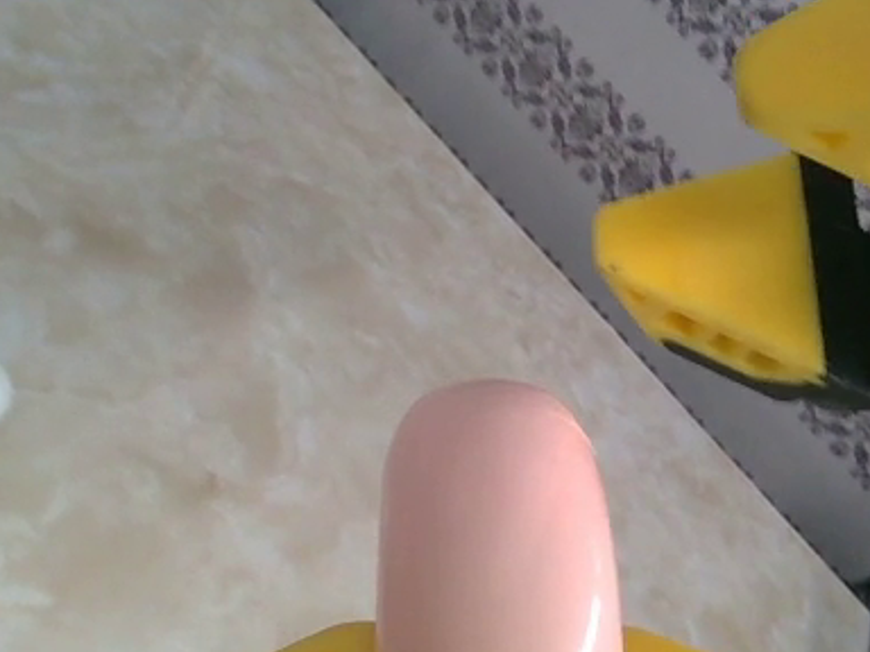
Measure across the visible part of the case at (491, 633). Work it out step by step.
Real size ≈ 1.9 cm
Endpoints: (377, 633), (624, 633)
Size in pixels = 624 - 377 = 247 px
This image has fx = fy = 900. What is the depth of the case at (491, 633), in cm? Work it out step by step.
Depth = focal length × real size / size in pixels = 900 × 1.9 / 247 = 6.9 cm
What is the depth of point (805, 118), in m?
0.134
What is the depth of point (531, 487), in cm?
7.1
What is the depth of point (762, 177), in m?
0.218
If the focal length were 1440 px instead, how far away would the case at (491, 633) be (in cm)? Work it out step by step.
Depth = focal length × real size / size in pixels = 1440 × 1.9 / 247 = 11.1 cm
